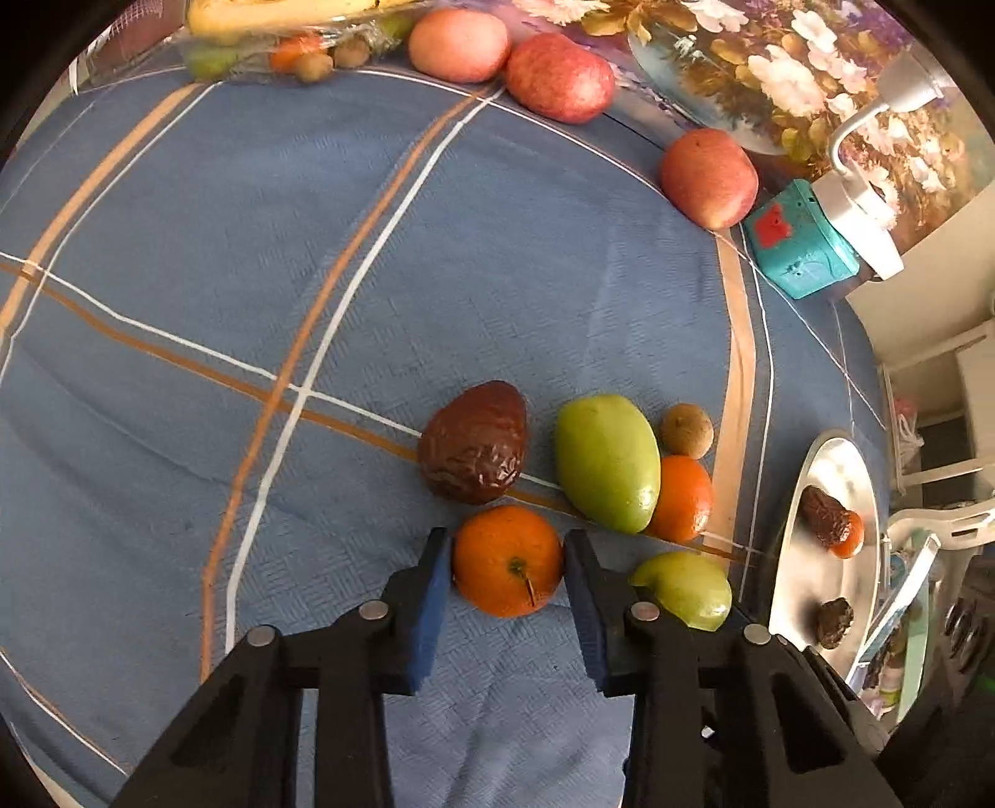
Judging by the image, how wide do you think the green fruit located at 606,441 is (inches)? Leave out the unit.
1.5
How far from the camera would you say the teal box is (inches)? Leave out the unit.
8.3
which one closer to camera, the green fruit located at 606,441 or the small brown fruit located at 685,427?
green fruit
